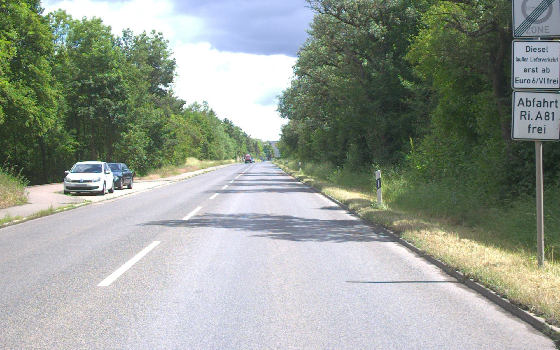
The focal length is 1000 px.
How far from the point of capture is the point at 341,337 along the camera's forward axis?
27.6 feet

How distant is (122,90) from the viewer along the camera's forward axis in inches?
2929

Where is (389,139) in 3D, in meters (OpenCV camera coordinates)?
(4.88, -1.39, 43.84)

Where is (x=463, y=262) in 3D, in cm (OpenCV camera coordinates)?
(238, 117, 1283)

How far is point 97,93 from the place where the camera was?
75943 mm

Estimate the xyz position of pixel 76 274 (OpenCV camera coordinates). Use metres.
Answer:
(-2.60, 1.32, 12.85)

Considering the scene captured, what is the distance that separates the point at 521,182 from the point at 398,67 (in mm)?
20107

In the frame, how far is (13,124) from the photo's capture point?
216ft

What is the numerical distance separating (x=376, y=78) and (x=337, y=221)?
834 inches

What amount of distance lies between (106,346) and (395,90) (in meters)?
34.8

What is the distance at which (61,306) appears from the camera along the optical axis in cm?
1001

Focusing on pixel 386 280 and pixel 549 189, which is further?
pixel 549 189

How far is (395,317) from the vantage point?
376 inches

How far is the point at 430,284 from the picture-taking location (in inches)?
474

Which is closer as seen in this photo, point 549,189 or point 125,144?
point 549,189

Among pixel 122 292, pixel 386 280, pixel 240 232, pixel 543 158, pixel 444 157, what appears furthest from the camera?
pixel 444 157

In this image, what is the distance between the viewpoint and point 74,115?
259 ft

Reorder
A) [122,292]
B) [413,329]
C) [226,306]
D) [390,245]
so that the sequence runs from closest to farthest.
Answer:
1. [413,329]
2. [226,306]
3. [122,292]
4. [390,245]

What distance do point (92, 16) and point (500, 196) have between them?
5887 cm

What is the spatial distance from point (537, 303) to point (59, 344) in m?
4.43

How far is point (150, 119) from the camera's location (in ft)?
259

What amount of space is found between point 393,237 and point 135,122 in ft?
192

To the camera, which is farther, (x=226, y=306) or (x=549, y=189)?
(x=549, y=189)
